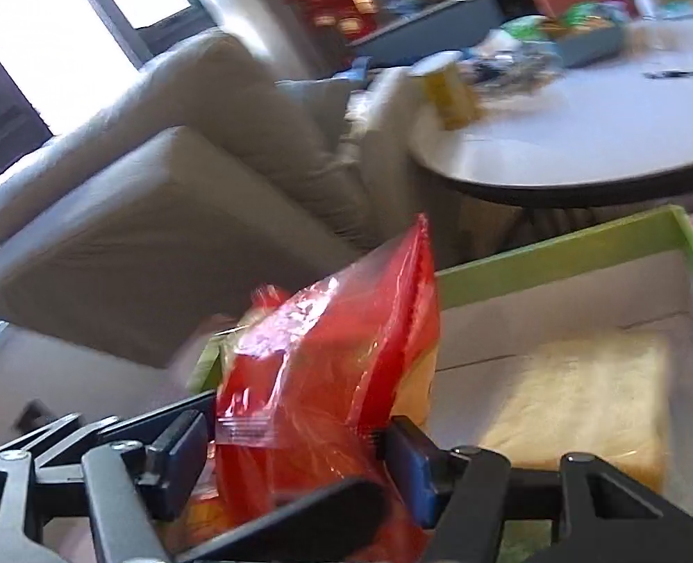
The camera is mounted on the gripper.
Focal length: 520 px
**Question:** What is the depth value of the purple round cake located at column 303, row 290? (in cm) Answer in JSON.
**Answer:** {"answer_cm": null}

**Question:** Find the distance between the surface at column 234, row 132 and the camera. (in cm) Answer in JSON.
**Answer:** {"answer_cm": 53.4}

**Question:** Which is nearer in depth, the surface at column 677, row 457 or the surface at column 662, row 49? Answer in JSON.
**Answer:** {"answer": "surface at column 677, row 457"}

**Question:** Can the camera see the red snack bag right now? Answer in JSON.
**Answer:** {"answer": true}

